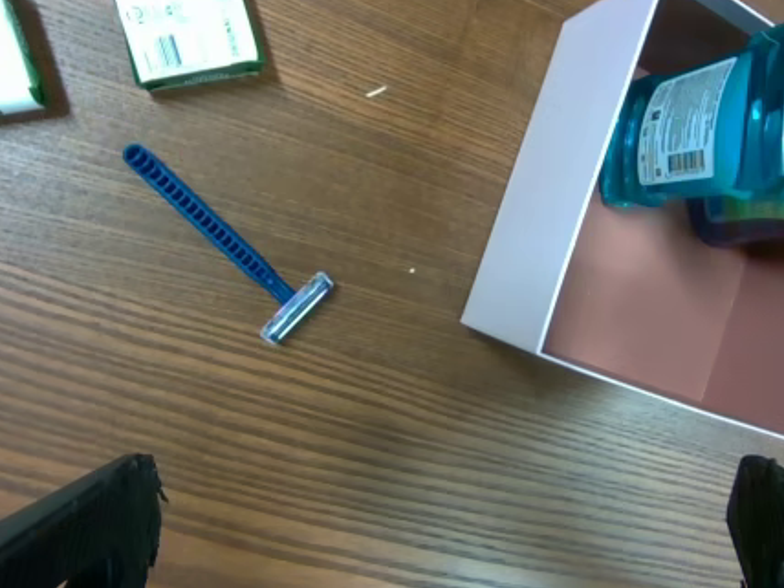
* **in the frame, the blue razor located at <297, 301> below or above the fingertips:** Above.
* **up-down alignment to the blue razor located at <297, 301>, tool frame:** 0.07 m down.
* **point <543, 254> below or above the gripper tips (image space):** Above.
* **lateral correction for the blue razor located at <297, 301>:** 0.08 m left.
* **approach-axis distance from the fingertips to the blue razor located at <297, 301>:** 0.19 m.
